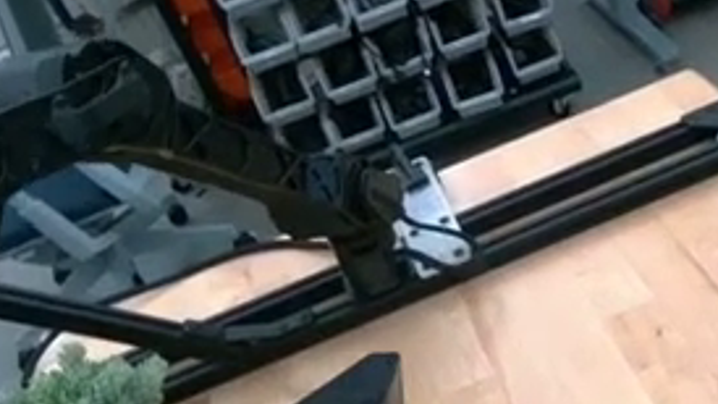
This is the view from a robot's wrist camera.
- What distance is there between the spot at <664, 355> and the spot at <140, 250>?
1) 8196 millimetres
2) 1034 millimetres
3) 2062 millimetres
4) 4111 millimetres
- 3
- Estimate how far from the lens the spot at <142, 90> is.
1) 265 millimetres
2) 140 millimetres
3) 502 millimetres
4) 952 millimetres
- 3
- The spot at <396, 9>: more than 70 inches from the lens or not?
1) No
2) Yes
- 2
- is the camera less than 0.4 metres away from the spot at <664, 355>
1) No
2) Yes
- 1
